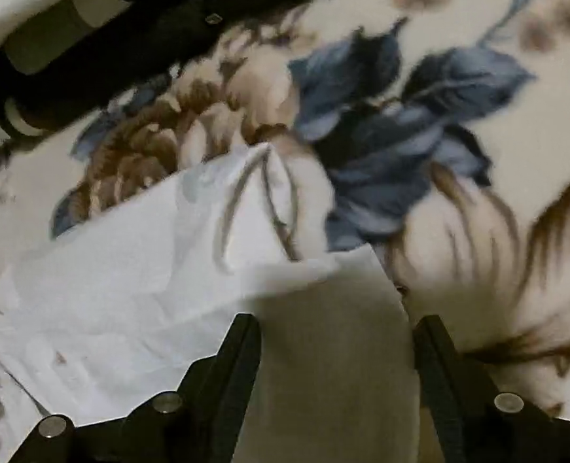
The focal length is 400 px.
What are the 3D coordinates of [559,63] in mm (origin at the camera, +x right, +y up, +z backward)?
(117, 74, -134)

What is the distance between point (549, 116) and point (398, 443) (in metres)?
0.143

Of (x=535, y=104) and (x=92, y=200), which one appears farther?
(x=92, y=200)

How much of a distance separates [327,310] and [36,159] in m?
0.309

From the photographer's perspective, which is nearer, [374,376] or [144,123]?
[374,376]

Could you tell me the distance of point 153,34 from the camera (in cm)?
21.8

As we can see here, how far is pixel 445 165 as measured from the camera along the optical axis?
154 mm

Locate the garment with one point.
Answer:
(156,275)

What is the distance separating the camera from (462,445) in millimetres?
67

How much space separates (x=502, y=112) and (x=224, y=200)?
0.420 feet

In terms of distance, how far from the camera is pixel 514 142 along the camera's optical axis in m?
0.143

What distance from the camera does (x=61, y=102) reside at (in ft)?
0.894

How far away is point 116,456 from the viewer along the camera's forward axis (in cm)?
6.8

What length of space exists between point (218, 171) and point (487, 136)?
12.2 centimetres

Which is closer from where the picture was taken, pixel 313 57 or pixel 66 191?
pixel 313 57

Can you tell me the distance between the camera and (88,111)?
27.7 centimetres

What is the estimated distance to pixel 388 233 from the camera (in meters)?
0.161

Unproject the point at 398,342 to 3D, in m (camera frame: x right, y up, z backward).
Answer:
(0.039, -0.040, -0.135)
